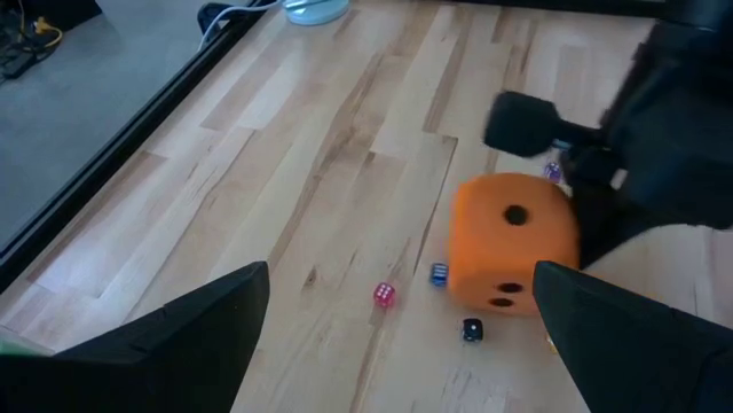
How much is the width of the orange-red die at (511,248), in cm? 8.0 centimetres
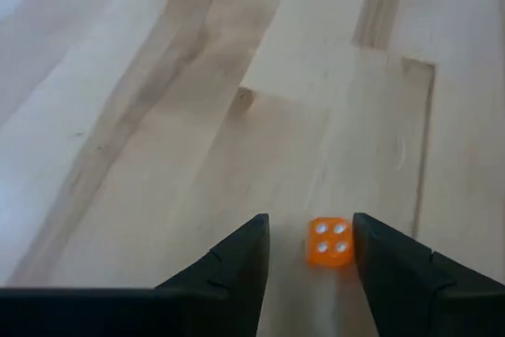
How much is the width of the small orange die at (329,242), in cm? 1.6 centimetres
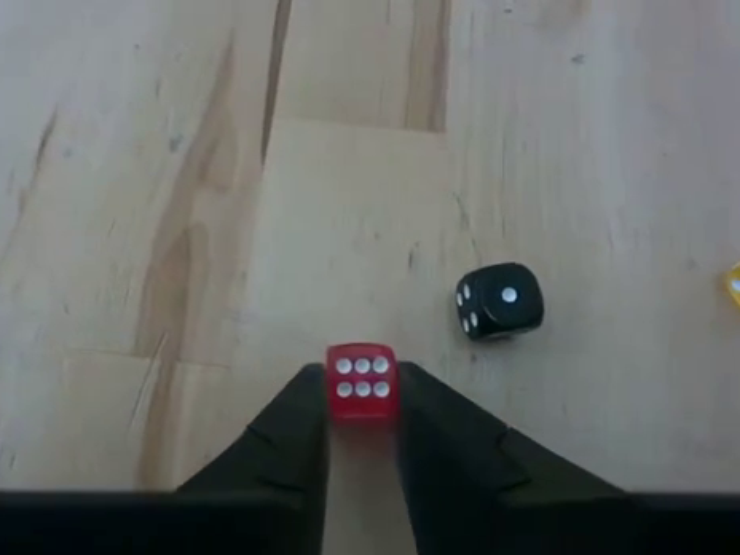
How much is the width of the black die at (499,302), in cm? 1.7 centimetres
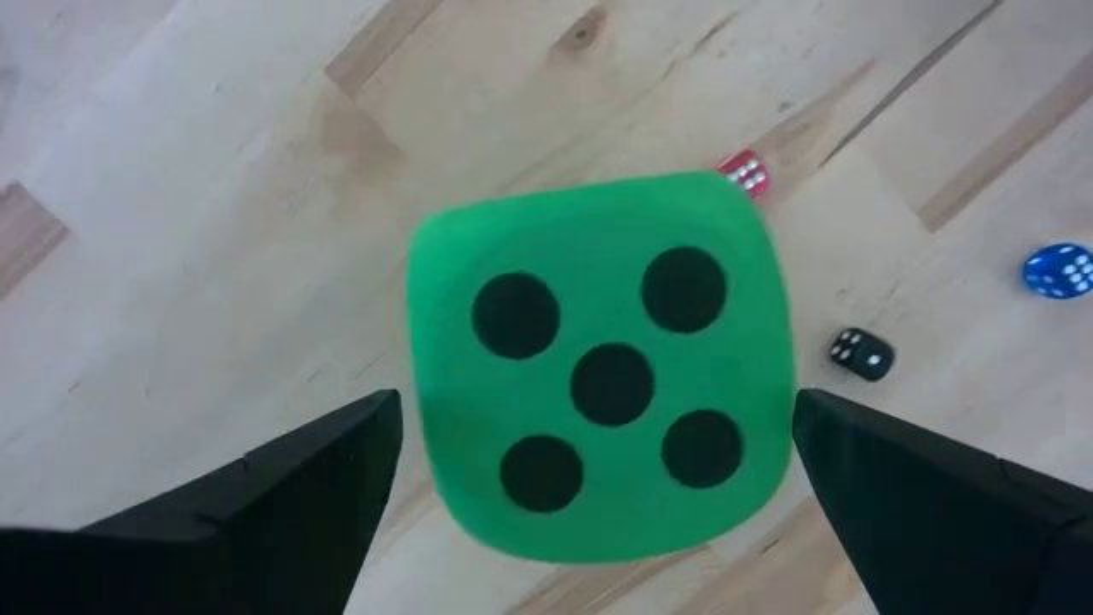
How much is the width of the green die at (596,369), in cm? 7.5 centimetres
